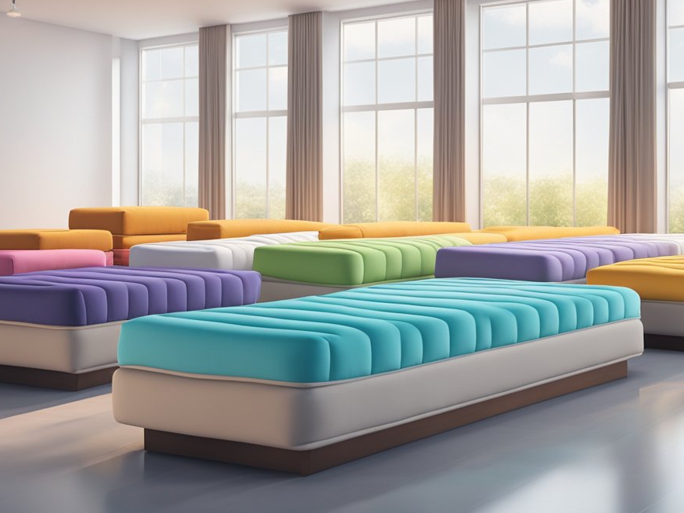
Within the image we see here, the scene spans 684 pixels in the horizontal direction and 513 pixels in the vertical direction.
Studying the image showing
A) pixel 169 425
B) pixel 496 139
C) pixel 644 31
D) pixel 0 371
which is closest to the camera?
pixel 169 425

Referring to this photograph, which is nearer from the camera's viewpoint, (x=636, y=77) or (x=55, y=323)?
(x=55, y=323)

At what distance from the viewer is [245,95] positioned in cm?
1843

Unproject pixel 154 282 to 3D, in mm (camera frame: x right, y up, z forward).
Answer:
(-860, -119, 4139)

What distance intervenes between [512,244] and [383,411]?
3798 millimetres

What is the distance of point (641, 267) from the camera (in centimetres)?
497

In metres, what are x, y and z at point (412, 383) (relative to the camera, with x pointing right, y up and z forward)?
(0.22, -0.39, 2.77)

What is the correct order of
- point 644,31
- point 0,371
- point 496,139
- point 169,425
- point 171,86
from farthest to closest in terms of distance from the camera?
1. point 496,139
2. point 171,86
3. point 644,31
4. point 0,371
5. point 169,425

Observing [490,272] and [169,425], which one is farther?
[490,272]

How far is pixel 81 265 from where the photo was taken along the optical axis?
6680mm

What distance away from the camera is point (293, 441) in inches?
97.7

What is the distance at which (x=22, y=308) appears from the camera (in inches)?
152

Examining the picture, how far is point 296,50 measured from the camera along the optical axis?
1241 centimetres

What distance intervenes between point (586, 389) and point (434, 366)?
1.23 meters

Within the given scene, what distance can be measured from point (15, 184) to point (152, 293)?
9.28 m

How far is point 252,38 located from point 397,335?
1632 centimetres

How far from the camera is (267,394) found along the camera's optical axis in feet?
8.27

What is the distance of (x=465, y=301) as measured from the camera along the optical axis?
3329 millimetres

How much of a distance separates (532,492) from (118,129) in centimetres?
1296

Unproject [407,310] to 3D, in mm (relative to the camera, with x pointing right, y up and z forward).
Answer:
(222, -184, 3084)

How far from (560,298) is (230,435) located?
1.58 metres

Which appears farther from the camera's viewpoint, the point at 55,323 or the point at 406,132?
the point at 406,132

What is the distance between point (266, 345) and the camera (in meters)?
2.55
